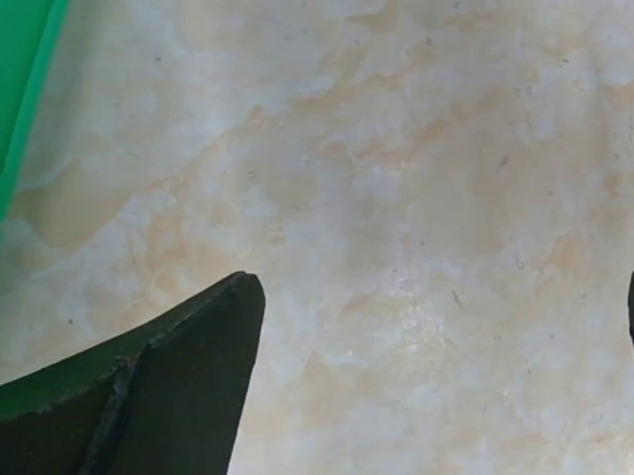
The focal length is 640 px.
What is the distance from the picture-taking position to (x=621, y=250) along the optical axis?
0.33 metres

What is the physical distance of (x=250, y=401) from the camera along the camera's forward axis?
0.29 meters

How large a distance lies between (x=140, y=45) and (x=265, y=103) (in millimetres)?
51

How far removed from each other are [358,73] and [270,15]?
44mm

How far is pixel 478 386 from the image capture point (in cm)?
31.9

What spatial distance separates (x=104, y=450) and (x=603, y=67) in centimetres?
31.2

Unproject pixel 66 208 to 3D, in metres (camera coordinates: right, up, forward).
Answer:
(-0.091, 0.011, 0.259)

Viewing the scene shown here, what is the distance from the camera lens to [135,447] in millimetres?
98

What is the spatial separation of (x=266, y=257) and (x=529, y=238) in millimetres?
133

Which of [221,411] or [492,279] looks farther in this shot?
[492,279]

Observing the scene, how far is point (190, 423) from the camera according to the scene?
4.58 inches

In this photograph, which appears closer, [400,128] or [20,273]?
[20,273]

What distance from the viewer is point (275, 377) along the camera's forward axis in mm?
289

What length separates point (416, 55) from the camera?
11.35 inches

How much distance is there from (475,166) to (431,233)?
0.130 ft

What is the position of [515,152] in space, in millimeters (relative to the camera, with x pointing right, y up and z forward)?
(99, 43, 309)

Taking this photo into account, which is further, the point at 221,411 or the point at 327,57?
the point at 327,57

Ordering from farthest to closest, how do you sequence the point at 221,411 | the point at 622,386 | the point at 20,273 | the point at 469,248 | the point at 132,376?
the point at 622,386, the point at 469,248, the point at 20,273, the point at 221,411, the point at 132,376

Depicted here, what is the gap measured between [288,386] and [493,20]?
0.641ft

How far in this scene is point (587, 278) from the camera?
0.33 metres

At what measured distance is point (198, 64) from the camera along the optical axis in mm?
264

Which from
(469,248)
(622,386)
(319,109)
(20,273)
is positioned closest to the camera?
(20,273)

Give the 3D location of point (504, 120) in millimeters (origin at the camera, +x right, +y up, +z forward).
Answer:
(92, 57, 304)
